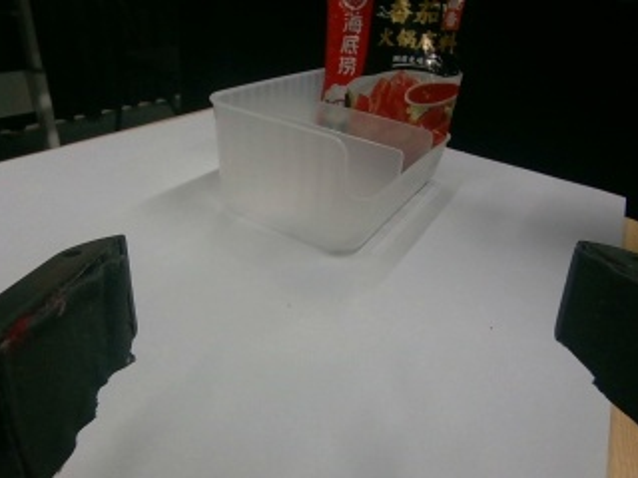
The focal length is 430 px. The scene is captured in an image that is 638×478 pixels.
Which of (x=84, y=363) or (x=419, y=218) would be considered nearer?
(x=84, y=363)

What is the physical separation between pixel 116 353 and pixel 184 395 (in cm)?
14.1

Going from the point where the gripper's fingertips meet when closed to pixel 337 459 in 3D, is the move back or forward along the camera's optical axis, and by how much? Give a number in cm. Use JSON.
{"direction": "forward", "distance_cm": 7.9}

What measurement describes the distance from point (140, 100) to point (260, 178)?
99.43 inches

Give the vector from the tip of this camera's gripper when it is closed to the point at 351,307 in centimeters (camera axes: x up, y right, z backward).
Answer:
(-3.7, 1.5, -16.7)

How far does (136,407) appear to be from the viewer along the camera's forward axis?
201mm

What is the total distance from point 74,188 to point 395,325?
0.294 m

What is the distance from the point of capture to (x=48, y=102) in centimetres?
160.2

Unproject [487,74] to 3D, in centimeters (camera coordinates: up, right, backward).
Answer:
(23.4, 23.9, -62.1)

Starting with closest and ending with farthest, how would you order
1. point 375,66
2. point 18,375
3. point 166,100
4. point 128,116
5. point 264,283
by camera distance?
point 18,375 < point 264,283 < point 375,66 < point 128,116 < point 166,100

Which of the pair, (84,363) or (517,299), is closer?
(84,363)

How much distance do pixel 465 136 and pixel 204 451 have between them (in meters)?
0.599

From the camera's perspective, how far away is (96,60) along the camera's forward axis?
219.6 cm

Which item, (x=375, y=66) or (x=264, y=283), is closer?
(x=264, y=283)

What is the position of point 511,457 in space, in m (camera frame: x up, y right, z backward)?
(-0.103, 0.090, -0.205)

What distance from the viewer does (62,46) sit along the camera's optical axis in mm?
2033

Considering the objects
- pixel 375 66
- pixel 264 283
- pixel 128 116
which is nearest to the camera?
pixel 264 283

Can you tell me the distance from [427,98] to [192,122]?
0.950 ft

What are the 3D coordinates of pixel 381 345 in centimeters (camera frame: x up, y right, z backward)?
(-6.3, 3.7, -25.6)

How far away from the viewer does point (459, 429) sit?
0.703 feet

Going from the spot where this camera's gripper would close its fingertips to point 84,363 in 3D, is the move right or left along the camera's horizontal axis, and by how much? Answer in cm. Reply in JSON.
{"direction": "left", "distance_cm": 4.6}

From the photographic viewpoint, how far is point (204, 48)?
149.4 cm

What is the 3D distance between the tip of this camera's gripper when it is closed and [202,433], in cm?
12.9

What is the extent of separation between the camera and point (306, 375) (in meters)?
0.230

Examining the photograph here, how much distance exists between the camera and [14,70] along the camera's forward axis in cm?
152.0

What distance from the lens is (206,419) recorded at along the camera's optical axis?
0.200 meters

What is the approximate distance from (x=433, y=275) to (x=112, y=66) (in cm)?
248.4
